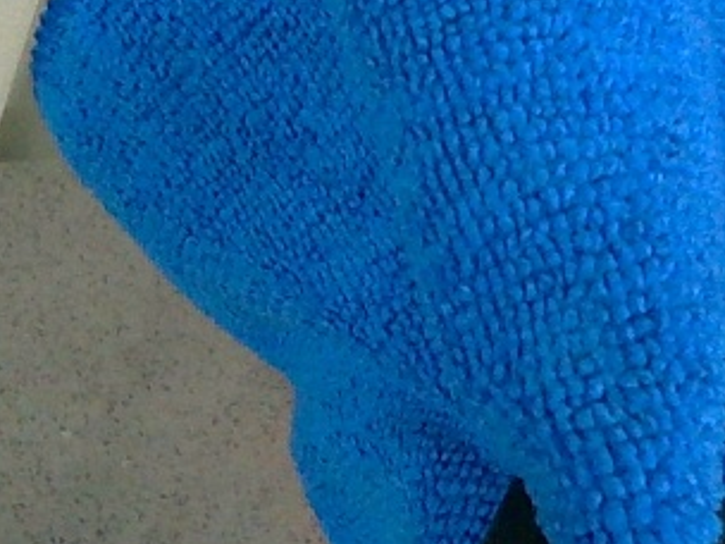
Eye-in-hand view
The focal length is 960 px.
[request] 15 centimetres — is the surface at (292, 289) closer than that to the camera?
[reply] Yes
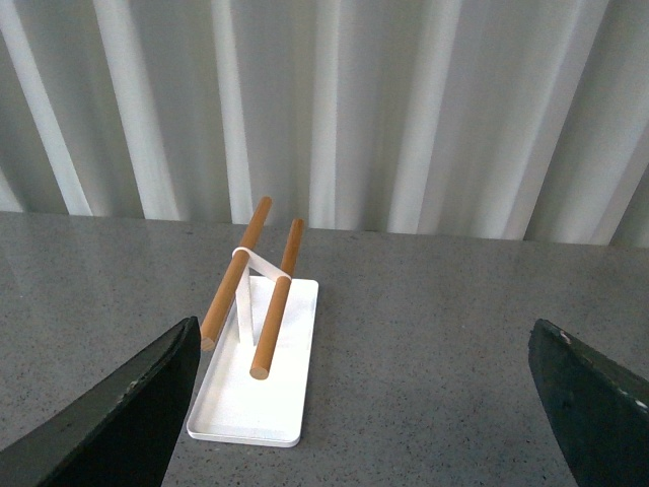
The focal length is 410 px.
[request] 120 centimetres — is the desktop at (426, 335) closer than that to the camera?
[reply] Yes
